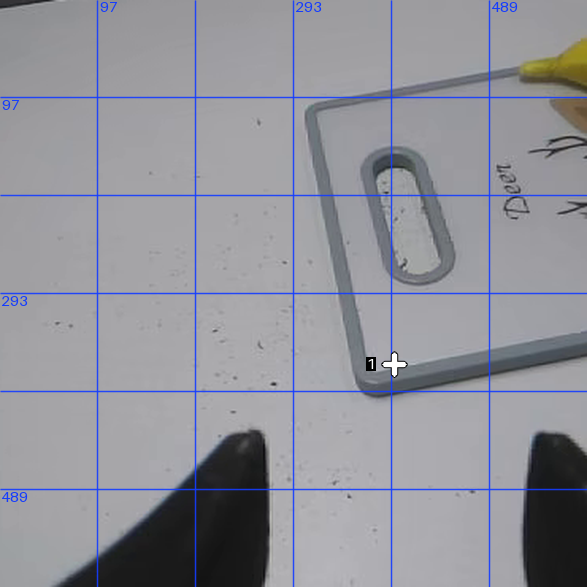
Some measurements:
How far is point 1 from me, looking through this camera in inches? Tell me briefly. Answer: 14.9 inches.
